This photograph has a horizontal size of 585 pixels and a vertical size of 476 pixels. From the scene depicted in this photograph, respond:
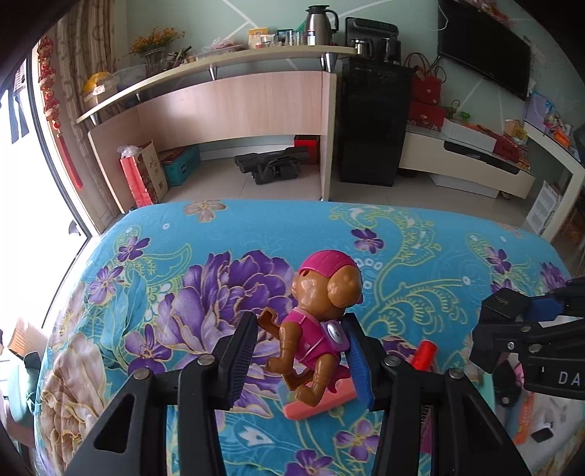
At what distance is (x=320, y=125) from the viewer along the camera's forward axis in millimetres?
1120

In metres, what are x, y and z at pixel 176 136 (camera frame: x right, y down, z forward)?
(-0.781, -0.791, 1.150)

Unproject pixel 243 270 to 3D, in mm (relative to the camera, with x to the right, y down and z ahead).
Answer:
(-65, 15, 272)

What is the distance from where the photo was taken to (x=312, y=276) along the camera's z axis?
0.112 m

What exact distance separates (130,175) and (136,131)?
1.240ft

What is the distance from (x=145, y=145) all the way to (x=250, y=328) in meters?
1.376

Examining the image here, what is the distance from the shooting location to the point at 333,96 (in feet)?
2.109

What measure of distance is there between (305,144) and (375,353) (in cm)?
134.4

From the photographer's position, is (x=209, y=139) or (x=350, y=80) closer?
(x=350, y=80)

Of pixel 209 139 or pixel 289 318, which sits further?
pixel 209 139

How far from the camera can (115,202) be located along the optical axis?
3.342ft

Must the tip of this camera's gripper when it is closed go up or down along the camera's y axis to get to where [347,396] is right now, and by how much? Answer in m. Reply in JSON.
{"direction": "down", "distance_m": 0.082}

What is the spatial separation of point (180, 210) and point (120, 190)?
43.06 inches

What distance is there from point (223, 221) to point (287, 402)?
266mm

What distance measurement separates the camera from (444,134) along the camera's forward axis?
1010 mm

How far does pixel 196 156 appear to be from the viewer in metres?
1.389

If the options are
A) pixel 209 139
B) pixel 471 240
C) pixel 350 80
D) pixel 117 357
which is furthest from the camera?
pixel 209 139

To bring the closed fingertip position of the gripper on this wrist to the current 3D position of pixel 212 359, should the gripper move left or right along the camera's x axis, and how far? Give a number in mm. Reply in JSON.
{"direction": "left", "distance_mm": 31}

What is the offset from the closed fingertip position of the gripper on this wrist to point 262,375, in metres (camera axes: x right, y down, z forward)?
(-0.032, 0.077, 0.061)

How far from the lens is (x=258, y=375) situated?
19.1cm

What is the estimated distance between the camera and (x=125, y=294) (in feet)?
0.792

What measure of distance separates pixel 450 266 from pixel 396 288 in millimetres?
100

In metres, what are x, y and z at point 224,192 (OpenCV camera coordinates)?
(-0.399, -0.365, 1.162)

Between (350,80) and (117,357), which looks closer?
(117,357)

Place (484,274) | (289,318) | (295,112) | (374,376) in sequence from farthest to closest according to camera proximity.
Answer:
(295,112)
(484,274)
(289,318)
(374,376)

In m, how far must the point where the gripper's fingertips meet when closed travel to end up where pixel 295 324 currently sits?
0.028

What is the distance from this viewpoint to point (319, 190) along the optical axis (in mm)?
1144
